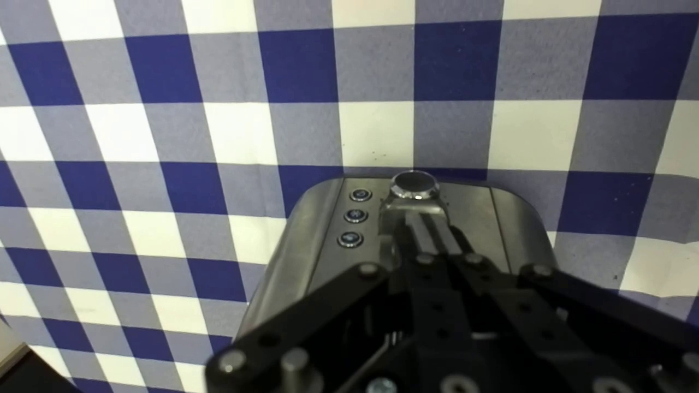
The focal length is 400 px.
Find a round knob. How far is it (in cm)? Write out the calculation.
Location: (413, 183)
Opposite edges: (391, 182), (439, 187)
Size in the image = √((439 − 391)² + (187 − 182)²) = 48 px
Physical size ≈ 2.3 cm
Distance = focal length × physical size / size in the image = 400 × 2.3 / 48 = 19.2 cm
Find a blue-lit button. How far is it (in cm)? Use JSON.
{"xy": [350, 239], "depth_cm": 17.8}
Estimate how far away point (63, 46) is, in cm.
25.1
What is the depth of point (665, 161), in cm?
21.2
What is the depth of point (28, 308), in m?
0.381
